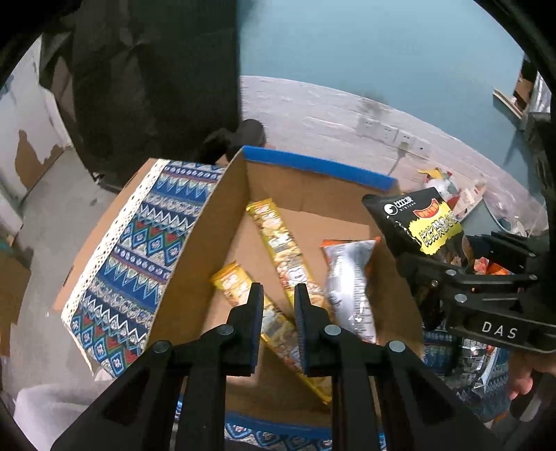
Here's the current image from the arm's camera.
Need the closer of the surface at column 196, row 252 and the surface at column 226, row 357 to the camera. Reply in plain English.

The surface at column 226, row 357 sits closer.

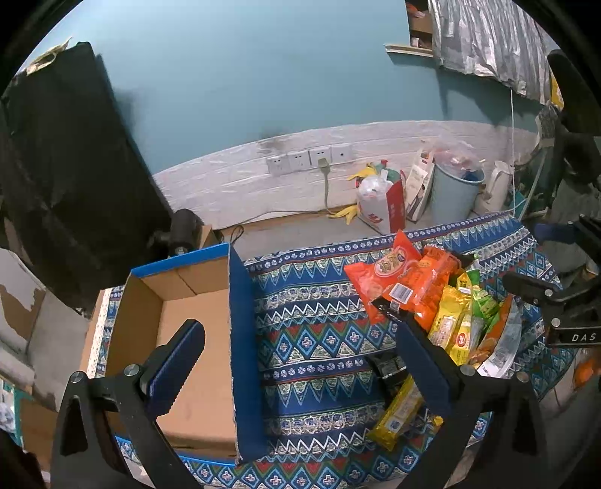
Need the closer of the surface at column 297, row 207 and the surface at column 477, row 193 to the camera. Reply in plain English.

The surface at column 477, row 193 sits closer.

